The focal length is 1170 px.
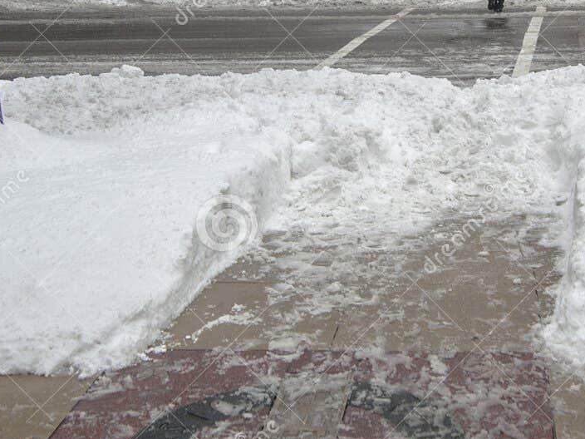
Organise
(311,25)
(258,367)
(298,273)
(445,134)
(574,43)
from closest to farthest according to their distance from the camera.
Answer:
(258,367)
(298,273)
(445,134)
(574,43)
(311,25)

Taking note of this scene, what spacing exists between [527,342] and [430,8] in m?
16.4

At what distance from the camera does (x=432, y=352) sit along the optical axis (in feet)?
16.5

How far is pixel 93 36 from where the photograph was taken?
59.2 feet

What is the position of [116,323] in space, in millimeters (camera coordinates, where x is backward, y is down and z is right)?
(-5216, 449, -762)

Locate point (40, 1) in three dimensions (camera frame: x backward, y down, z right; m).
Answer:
(-25.23, -4.69, -5.42)

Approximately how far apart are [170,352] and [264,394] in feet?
2.08

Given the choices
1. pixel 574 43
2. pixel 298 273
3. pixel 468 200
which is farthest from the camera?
pixel 574 43

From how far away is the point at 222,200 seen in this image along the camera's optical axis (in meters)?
6.64

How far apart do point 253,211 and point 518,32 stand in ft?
34.5

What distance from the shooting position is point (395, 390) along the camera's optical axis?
4.68 m

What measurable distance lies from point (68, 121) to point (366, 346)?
508 cm

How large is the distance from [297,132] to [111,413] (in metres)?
4.23

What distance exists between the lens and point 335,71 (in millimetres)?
11141

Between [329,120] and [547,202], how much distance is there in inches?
83.5

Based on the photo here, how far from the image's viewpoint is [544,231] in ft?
22.1

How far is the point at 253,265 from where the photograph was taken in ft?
20.8

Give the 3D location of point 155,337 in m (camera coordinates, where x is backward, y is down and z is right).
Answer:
(-5.31, 0.52, -0.60)

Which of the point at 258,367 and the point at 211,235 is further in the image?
the point at 211,235

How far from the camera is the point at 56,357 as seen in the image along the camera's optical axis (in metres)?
5.00

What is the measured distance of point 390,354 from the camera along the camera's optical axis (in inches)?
198

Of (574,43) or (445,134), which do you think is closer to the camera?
(445,134)

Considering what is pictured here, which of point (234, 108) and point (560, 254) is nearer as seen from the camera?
point (560, 254)
